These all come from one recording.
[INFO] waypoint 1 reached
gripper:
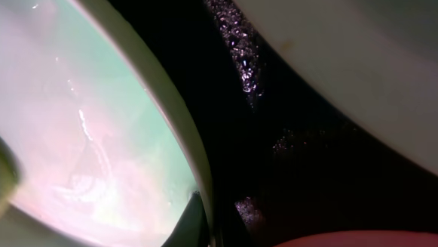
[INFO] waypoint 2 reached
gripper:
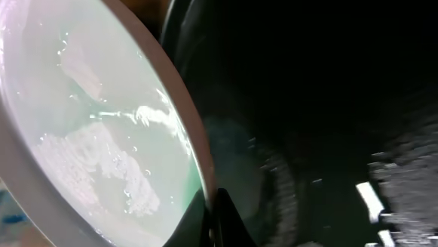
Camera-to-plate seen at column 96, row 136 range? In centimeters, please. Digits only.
12.6

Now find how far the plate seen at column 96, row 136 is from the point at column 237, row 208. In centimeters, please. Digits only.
15.9

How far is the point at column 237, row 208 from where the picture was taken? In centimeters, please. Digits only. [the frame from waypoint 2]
23.9

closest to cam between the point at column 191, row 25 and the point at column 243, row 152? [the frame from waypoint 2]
point at column 243, row 152

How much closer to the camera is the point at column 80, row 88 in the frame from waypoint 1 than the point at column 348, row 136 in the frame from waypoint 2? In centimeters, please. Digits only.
5.9

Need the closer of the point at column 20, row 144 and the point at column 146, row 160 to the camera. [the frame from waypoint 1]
point at column 146, row 160

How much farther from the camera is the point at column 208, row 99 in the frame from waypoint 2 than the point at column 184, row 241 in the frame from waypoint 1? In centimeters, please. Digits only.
19.1

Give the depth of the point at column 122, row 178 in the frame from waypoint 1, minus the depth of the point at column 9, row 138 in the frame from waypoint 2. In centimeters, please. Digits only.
-4.3

